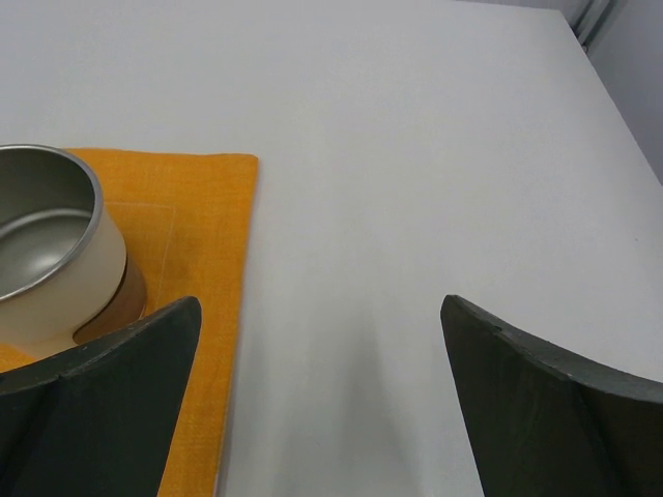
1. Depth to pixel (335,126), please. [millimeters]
314
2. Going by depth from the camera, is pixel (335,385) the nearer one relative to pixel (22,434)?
No
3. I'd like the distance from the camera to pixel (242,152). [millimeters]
291
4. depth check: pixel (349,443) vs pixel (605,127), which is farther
pixel (605,127)
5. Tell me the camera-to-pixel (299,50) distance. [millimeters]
363
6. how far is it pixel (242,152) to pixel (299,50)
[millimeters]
137
